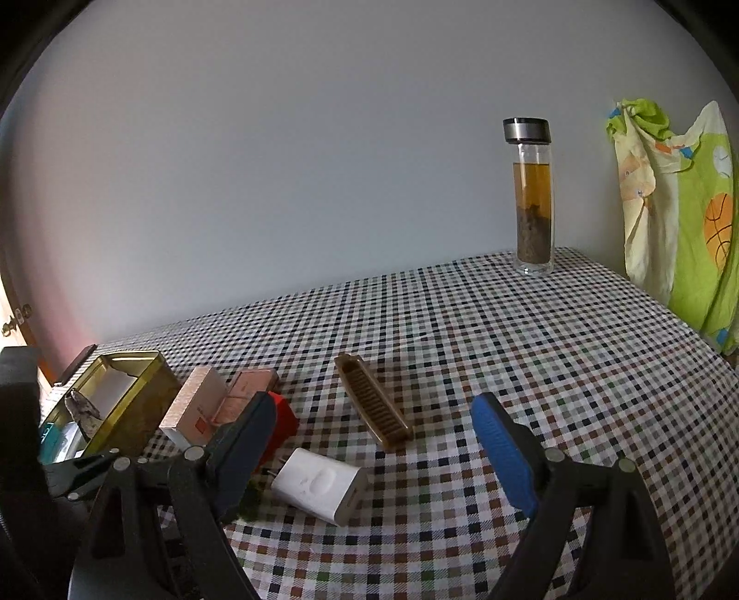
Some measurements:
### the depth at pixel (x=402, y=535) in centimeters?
12

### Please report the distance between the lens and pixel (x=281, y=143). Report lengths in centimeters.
33

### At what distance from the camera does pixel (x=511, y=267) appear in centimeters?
38

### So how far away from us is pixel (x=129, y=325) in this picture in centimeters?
47

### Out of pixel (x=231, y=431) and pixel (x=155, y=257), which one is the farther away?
pixel (x=155, y=257)

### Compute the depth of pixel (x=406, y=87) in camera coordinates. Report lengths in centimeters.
30

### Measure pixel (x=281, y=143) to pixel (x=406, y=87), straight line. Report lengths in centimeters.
20

